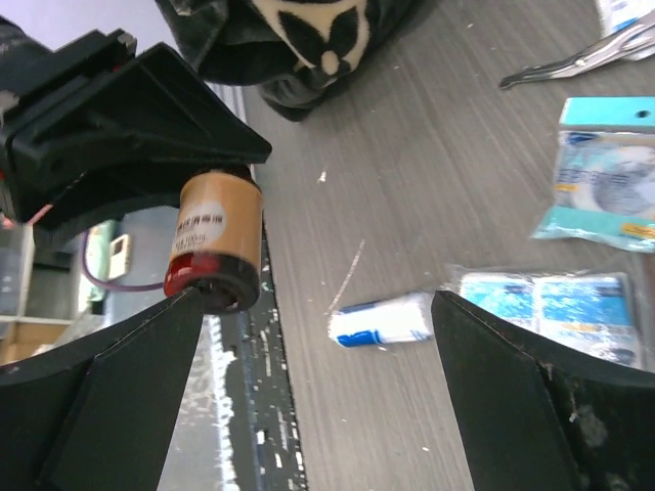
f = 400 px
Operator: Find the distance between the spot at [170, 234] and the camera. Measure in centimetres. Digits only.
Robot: 66.0
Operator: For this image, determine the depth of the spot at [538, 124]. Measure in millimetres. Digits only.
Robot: 275
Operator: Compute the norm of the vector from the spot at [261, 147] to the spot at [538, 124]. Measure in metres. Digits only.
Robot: 0.192
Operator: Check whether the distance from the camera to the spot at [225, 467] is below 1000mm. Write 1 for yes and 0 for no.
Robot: 1
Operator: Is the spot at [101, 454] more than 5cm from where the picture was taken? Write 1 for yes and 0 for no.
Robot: 1
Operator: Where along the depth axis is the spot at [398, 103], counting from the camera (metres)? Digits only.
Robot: 0.371
